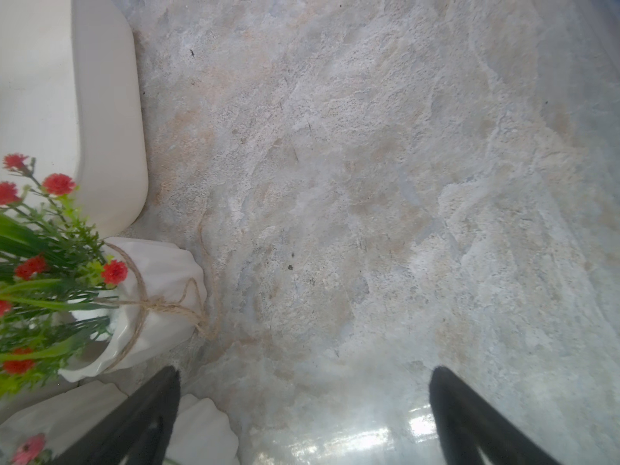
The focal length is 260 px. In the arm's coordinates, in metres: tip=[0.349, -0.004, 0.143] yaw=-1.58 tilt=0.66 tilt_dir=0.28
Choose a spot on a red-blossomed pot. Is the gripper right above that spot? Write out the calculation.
Red-blossomed pot: pixel (168, 267)
Going straight down, the gripper lands at: (345, 322)
Error right in the image ≈ -0.139 m
Error up in the image ≈ 0.044 m
Image right, in the arm's axes = (cos(yaw), sin(yaw)) = (cos(-1.58), sin(-1.58)) = (-0.009, -1.000)
Image up, in the arm's axes = (-sin(yaw), cos(yaw)) = (1.000, -0.009)
Move = error right × image right + error up × image up = -0.139 × (-0.009, -1.000) + 0.044 × (1.000, -0.009) = (0.045, 0.139) m
Target = tip + move = (0.349, -0.004) + (0.045, 0.139) = (0.394, 0.135) m
Length of the move = √(0.045² + 0.139²) = 0.146 m
Lined up (within 0.02 m)? 0.146 ≥ 0.02, so no
